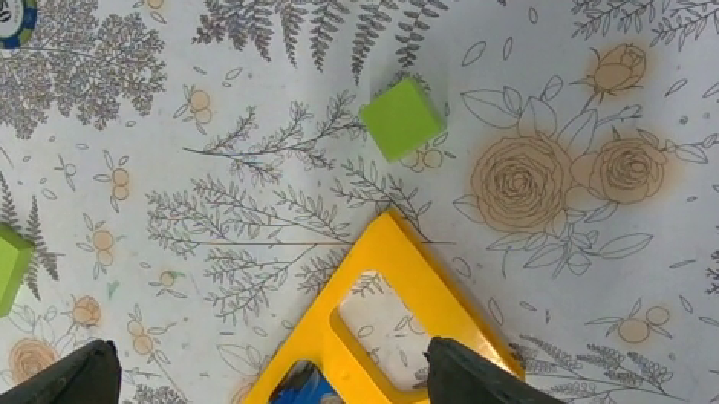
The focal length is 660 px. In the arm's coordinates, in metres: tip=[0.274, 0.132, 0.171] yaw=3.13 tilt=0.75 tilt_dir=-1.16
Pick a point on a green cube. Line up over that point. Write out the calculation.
Green cube: pixel (401, 118)
Going straight down, the gripper lands at: (401, 245)
Gap right in the picture ≈ 0.000 m
Gap up in the picture ≈ 0.053 m
Picture right, in the arm's axes = (cos(yaw), sin(yaw)) = (cos(3.13), sin(3.13)) = (-1.000, 0.012)
Picture up, in the arm's axes = (-sin(yaw), cos(yaw)) = (-0.012, -1.000)
Move = gap right × picture right + gap up × picture up = 0.000 × (-1.000, 0.012) + 0.053 × (-0.012, -1.000) = (-0.001, -0.053) m
Target = tip + move = (0.274, 0.132) + (-0.001, -0.053) = (0.273, 0.079) m
Distance to move = √((-0.001)² + (-0.053)²) = 0.053 m
Lined up before moving (within 0.02 m)? 0.053 ≥ 0.02, so no
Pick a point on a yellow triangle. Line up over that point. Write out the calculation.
Yellow triangle: pixel (389, 254)
Going straight down, the gripper lands at: (401, 245)
Gap right in the picture ≈ -0.005 m
Gap up in the picture ≈ -0.005 m
Picture right, in the arm's axes = (cos(yaw), sin(yaw)) = (cos(3.13), sin(3.13)) = (-1.000, 0.012)
Picture up, in the arm's axes = (-sin(yaw), cos(yaw)) = (-0.012, -1.000)
Move = gap right × picture right + gap up × picture up = -0.005 × (-1.000, 0.012) + (-0.005) × (-0.012, -1.000) = (0.005, 0.005) m
Target = tip + move = (0.274, 0.132) + (0.005, 0.005) = (0.279, 0.137) m
Distance to move = √(0.005² + 0.005²) = 0.007 m
Lined up before moving (within 0.02 m)? 0.007 < 0.02, so yes
